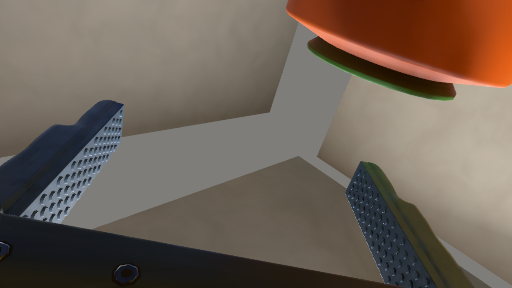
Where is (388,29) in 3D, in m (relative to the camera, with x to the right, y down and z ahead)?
(0.040, -0.035, 0.099)

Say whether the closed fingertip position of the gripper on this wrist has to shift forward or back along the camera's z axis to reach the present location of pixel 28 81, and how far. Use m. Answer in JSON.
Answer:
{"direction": "forward", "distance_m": 1.848}

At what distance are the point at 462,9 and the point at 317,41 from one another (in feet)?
0.19

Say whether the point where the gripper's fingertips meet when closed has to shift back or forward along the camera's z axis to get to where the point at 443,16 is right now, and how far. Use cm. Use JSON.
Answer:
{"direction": "back", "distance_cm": 5.9}

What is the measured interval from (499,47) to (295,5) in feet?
0.23

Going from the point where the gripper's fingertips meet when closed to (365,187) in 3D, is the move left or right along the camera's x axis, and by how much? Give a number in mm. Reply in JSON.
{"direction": "right", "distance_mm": 55}

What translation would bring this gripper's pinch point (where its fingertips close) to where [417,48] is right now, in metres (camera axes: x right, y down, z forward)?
(0.055, -0.033, -0.054)

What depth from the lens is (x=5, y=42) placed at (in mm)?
1820

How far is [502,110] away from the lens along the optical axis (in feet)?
7.44

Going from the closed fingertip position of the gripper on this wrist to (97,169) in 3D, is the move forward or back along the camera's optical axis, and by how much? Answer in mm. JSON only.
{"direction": "back", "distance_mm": 29}

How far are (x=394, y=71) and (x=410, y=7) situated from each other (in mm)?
28

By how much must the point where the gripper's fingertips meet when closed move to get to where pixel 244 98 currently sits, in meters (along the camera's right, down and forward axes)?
(-0.121, -0.505, 3.431)

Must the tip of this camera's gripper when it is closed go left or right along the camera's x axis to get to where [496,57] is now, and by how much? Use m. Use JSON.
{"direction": "right", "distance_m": 0.080}

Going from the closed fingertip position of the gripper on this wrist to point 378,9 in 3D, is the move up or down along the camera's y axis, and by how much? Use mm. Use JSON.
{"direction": "up", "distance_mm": 45}

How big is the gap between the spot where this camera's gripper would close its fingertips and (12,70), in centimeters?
230.6

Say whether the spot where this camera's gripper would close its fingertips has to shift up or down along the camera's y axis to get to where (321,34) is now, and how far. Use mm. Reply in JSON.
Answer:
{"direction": "up", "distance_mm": 44}

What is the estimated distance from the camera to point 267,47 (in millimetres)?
3419

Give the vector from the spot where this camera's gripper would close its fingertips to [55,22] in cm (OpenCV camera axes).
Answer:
(-119.1, -72.9, 178.9)

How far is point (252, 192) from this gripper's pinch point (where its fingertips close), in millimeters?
2892

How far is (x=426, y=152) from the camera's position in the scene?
8.694ft
